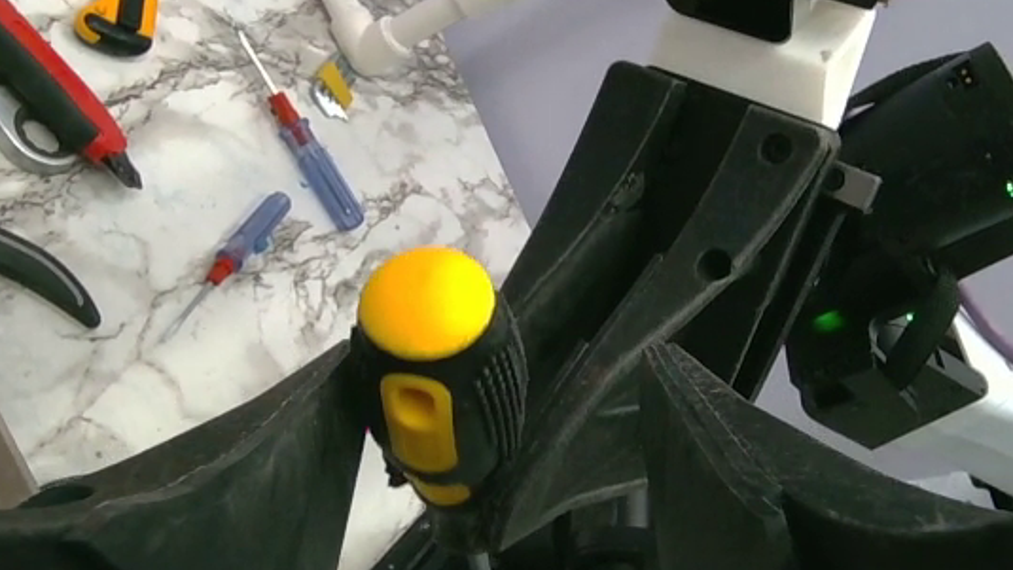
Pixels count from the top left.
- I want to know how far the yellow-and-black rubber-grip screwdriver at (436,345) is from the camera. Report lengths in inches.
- approximately 4.4 in
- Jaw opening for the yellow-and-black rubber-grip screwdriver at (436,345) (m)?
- approximately 0.027 m
